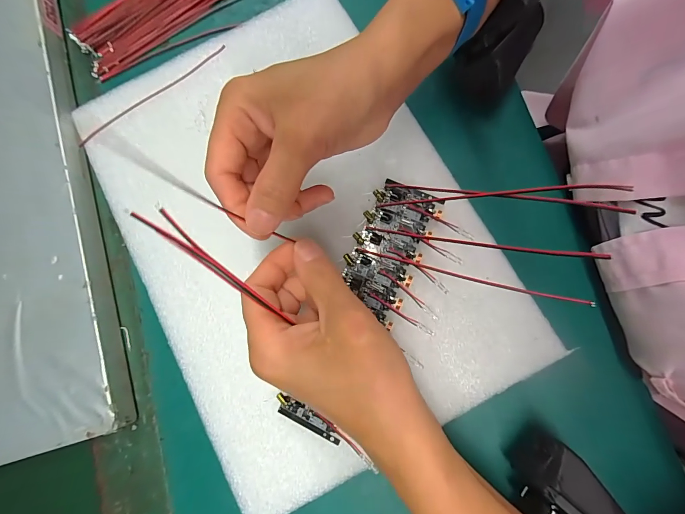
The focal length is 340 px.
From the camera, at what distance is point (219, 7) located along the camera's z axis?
0.27 meters

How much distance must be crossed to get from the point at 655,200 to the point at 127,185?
12.63 inches

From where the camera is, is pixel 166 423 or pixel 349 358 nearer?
pixel 349 358

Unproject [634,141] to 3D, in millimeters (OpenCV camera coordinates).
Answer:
(150, -59, 174)

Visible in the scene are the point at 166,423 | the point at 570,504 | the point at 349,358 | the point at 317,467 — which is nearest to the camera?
the point at 349,358

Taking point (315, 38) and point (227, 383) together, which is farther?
point (315, 38)

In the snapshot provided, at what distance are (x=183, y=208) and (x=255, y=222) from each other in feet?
0.35

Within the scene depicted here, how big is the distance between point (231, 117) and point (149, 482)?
0.761 ft

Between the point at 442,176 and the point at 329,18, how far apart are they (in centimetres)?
14.9

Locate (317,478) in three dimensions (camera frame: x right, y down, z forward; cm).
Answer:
(-1.5, 13.3, 20.2)

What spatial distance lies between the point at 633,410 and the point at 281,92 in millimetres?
272

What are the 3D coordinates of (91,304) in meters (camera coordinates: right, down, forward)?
(-0.162, 0.031, 0.218)

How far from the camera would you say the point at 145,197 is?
23.8 centimetres

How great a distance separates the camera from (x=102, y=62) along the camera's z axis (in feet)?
0.88

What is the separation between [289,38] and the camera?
25.6cm

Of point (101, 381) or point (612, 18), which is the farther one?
point (101, 381)

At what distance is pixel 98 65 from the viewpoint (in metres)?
0.27

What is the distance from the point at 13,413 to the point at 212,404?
0.12 metres

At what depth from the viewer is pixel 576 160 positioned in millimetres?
211

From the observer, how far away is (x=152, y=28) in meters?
0.27

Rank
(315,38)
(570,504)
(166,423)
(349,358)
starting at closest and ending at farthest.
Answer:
(349,358) → (570,504) → (166,423) → (315,38)

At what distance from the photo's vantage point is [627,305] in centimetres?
18.8

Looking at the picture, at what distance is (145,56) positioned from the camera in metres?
0.27
